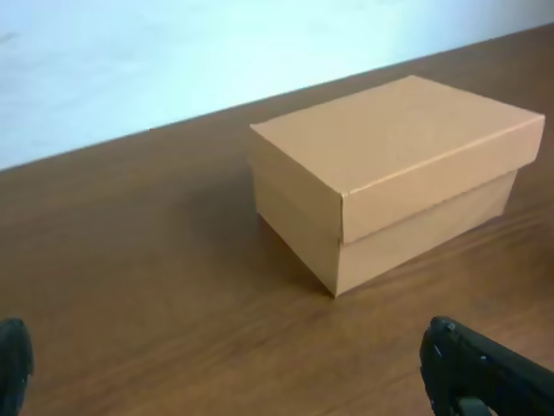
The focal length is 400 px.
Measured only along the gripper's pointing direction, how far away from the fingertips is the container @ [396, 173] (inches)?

Approx. 7.2 in

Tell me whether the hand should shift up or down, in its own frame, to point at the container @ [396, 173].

Down

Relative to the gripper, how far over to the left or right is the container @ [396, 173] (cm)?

Right by 11.5 cm

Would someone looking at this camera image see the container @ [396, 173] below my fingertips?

No

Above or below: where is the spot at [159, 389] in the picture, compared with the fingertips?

Below

